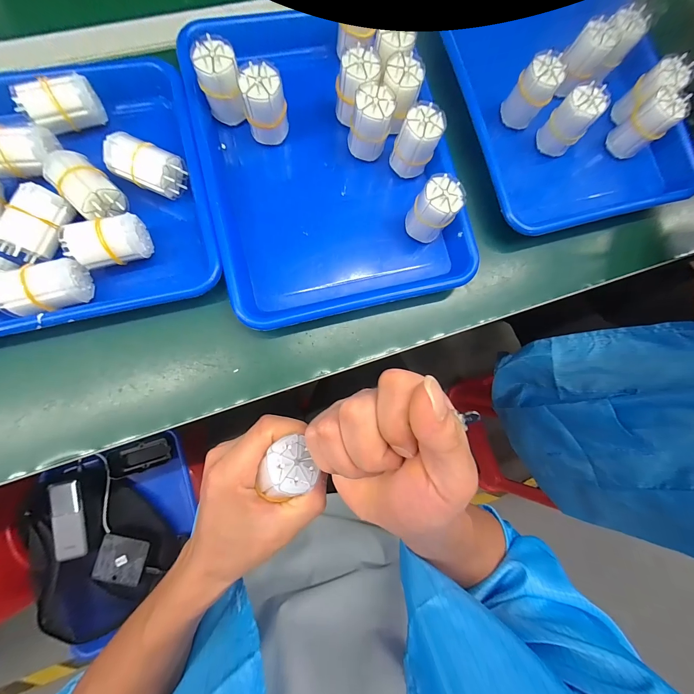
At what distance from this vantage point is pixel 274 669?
24.5cm

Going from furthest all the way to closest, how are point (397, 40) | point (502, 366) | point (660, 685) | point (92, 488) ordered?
point (502, 366) → point (92, 488) → point (397, 40) → point (660, 685)

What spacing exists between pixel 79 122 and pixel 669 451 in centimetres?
81.6

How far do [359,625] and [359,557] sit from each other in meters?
0.07

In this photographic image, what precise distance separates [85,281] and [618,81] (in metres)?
0.64

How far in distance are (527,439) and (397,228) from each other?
1.816 feet

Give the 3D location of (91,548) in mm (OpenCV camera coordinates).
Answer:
(-440, 348, 528)

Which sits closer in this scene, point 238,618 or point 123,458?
point 238,618

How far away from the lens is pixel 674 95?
12.42 inches

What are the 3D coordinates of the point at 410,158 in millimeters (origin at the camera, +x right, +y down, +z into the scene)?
(64, -191, 311)

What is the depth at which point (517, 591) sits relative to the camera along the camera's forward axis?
0.26m

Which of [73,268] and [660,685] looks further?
[73,268]

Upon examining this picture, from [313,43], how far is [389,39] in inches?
3.89

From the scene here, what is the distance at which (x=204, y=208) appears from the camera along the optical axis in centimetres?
29.2

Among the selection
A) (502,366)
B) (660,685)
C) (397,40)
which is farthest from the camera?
(502,366)

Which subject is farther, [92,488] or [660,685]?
[92,488]

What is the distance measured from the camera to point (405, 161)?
31.7cm

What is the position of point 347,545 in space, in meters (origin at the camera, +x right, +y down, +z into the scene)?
(0.000, 0.238, 0.367)

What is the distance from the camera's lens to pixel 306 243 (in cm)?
34.4

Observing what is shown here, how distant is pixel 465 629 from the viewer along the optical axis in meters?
0.21

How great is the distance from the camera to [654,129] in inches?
12.83

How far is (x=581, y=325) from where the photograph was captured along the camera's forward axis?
608mm

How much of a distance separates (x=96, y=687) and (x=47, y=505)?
0.43 meters
